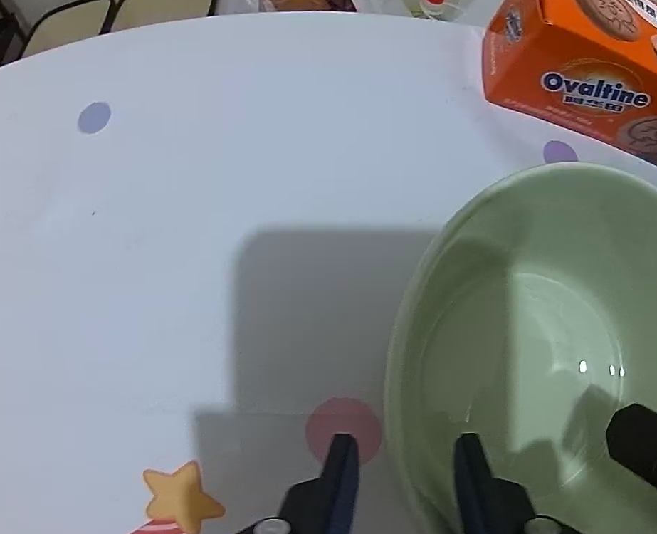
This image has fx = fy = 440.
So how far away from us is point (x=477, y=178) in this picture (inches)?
6.2 in
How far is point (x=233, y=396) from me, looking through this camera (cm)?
14.1 cm
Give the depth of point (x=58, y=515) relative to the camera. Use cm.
12.9 cm
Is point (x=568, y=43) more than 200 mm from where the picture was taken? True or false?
False
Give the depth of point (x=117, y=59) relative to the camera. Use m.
0.166 m
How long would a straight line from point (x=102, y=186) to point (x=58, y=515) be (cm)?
12.8 cm
